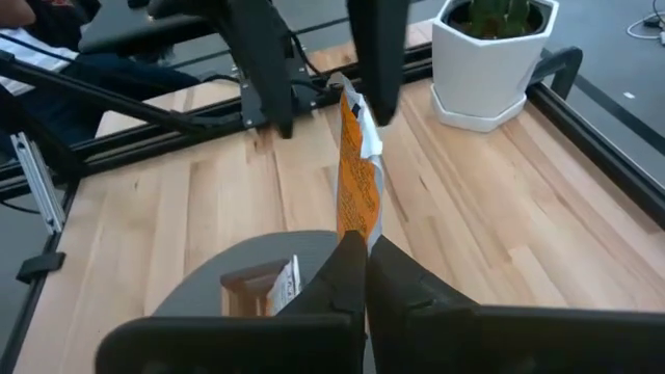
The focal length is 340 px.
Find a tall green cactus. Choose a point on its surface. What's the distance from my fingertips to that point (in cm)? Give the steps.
Where the fingertips would meet: at (362, 247), depth ~ 10.9 cm
Tall green cactus: at (500, 16), depth ~ 37.8 cm
Ahead = object depth - fingertip depth = 37.8 - 10.9 = 26.9 cm
Right of the fingertips ~ 18.4 cm
Down from the fingertips ~ -21.6 cm
Total distance = sqrt(ahead**2 + right**2 + down**2) = sqrt(26.9**2 + 18.4**2 + (-21.6)**2) = 39.1 cm
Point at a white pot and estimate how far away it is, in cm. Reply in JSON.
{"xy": [483, 68], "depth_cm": 39.2}
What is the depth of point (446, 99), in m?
0.47
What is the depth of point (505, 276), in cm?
34.4
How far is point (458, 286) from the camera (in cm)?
34.8
